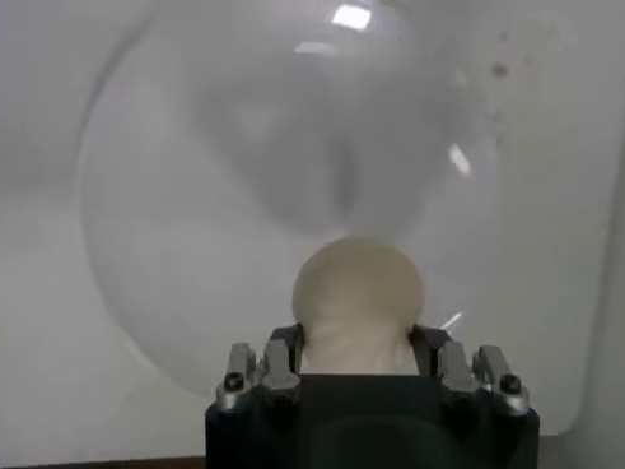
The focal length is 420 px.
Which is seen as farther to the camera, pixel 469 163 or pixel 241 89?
pixel 469 163

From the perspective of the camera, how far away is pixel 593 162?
39.6 cm

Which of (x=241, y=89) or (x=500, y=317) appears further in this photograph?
(x=500, y=317)

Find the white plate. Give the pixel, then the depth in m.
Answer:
(169, 244), 0.315 m

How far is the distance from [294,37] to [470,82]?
158 mm

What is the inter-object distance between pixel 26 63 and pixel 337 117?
0.700 feet

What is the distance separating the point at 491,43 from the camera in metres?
0.36

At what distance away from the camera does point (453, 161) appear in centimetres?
35.0

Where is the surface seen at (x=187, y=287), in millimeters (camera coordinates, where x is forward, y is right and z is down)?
(322, -93, 40)

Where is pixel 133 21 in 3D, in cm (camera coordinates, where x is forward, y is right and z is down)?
(30.0, -12.4, -14.8)

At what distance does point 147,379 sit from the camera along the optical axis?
0.33m

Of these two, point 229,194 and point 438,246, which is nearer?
point 229,194

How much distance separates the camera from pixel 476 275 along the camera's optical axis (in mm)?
368

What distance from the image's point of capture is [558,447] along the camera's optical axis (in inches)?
17.12

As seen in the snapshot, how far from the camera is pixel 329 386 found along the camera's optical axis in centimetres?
15.8

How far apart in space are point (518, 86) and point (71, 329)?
415 millimetres

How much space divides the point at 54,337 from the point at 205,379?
0.362 feet

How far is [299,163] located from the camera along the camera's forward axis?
33.0cm
